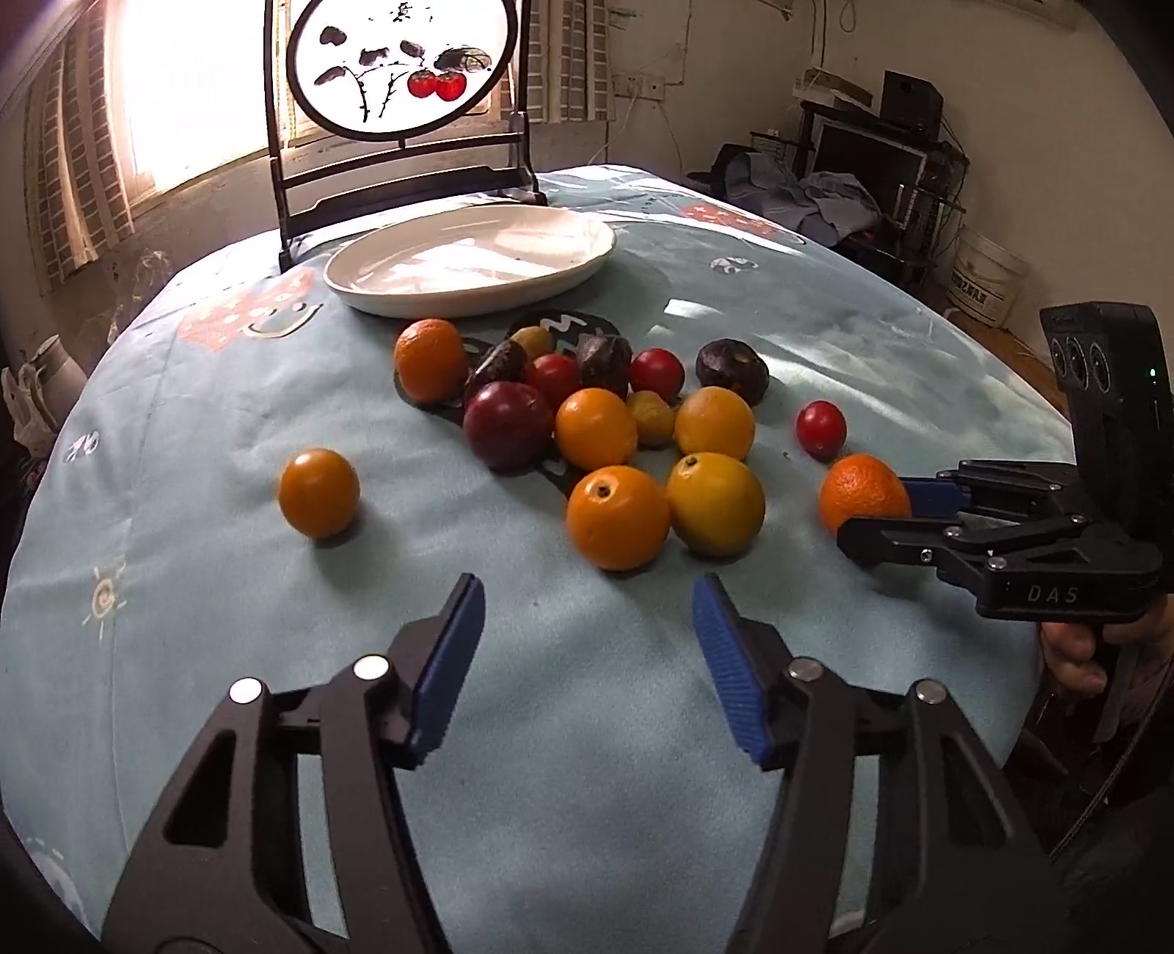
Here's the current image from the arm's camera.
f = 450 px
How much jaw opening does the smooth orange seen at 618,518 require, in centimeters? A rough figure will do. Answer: 4cm
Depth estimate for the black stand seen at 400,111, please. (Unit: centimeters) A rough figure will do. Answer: 41cm
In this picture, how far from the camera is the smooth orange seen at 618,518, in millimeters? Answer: 150mm
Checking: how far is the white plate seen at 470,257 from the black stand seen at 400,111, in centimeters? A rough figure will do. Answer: 29cm
